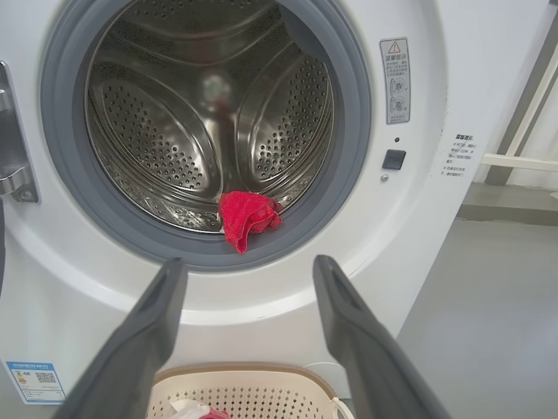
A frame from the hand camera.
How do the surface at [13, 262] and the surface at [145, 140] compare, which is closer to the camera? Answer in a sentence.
That's the surface at [13, 262].
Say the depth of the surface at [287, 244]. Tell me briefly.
Roughly 39.5 cm.
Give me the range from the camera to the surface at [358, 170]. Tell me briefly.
36.0 cm, roughly.
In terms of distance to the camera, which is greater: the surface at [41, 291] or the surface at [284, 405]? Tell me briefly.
The surface at [284, 405].
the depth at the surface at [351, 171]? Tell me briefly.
Maybe 36.1 cm.
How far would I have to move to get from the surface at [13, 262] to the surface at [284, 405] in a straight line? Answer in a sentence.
I'd say 41.9 cm.
